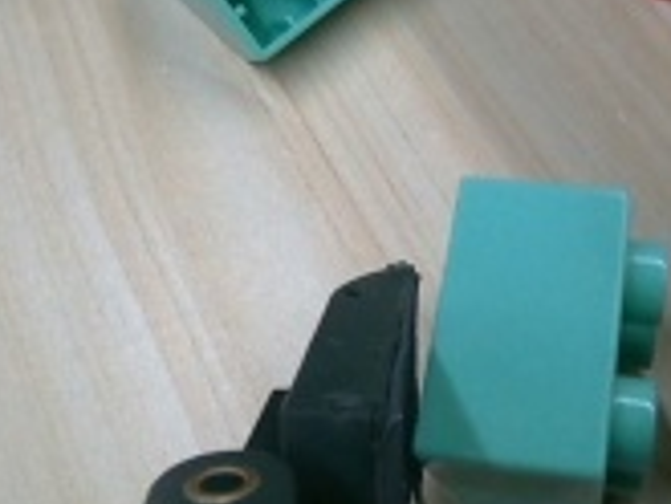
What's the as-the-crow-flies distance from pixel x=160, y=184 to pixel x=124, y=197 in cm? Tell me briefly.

Roughly 0.6 cm.

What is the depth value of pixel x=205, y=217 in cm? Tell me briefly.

Depth: 14.3 cm.

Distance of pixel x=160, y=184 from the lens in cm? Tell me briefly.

I'd estimate 14.8 cm.

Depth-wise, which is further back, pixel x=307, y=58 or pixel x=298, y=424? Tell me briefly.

Farther: pixel x=307, y=58

